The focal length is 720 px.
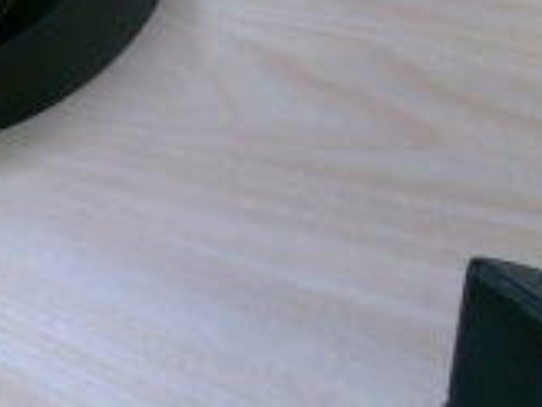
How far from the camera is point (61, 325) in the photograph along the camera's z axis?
18.3 centimetres

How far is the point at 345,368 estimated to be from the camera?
0.17 metres

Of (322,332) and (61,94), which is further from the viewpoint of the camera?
(61,94)

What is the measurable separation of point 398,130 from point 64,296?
100 mm

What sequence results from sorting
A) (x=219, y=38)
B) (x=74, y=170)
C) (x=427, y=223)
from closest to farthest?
1. (x=427, y=223)
2. (x=74, y=170)
3. (x=219, y=38)

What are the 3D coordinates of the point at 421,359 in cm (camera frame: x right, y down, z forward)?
(3.3, 3.5, 17.0)

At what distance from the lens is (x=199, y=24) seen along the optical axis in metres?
0.23

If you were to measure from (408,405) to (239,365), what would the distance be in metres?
0.04

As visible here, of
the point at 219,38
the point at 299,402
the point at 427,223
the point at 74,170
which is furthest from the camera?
the point at 219,38

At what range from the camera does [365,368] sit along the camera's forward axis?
0.558 feet

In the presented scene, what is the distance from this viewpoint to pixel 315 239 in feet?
0.62

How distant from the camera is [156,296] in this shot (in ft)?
0.61

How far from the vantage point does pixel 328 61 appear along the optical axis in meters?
0.22

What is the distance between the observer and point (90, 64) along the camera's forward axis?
224 mm

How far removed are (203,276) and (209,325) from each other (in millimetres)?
14

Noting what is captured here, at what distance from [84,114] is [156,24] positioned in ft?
0.13

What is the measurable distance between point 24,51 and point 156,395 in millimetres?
105

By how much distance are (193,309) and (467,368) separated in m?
0.09

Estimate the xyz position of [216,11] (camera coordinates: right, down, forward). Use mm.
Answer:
(-18, -62, 237)

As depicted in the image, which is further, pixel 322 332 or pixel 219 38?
pixel 219 38

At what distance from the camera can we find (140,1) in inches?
9.10

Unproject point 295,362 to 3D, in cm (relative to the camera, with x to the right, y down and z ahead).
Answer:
(0.5, 3.7, 17.2)

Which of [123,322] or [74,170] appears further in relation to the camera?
[74,170]
